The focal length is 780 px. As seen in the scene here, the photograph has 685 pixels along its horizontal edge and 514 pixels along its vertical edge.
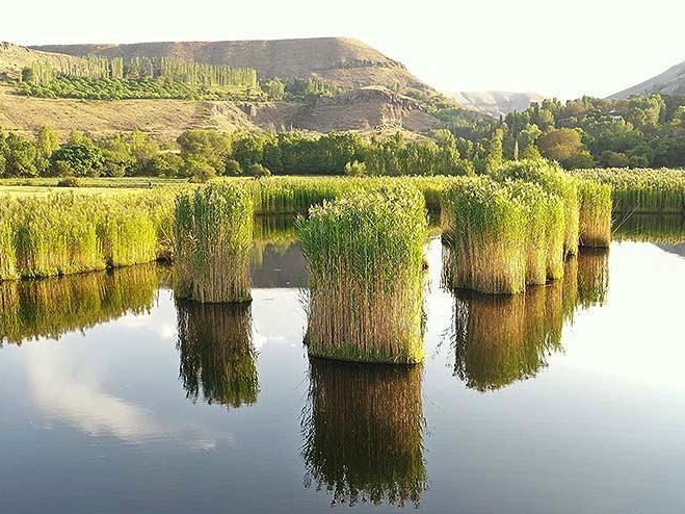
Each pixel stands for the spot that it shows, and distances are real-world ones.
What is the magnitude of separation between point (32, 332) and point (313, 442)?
8.35 metres

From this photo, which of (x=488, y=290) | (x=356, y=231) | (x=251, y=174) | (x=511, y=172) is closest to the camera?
(x=356, y=231)

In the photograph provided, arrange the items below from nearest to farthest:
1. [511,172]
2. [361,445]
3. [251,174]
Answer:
[361,445] < [511,172] < [251,174]

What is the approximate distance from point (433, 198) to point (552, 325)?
28029 mm

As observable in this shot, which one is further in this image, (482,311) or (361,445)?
(482,311)

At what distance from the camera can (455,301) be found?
18808mm

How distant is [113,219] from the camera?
939 inches

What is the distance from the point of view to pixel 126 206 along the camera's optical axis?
85.9 feet

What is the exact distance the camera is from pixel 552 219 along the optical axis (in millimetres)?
20800

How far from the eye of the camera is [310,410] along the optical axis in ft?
37.1

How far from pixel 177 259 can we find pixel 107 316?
2.21 meters

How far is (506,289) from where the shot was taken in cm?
1919

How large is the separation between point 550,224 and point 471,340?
6.84 metres

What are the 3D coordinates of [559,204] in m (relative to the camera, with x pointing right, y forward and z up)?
(6.01, 21.23, 1.46)

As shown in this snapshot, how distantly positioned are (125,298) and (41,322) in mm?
2847

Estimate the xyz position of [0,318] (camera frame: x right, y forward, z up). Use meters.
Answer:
(-7.17, 17.05, -1.30)

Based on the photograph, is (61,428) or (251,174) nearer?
(61,428)

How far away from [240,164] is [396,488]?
62890 mm

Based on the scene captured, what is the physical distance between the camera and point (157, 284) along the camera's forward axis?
21.5 meters

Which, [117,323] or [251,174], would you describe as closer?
[117,323]

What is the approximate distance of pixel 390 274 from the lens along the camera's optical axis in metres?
12.6

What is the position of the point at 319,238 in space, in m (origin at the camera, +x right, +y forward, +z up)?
(-0.37, 13.12, 0.30)

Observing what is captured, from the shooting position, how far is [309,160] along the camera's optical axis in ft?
226
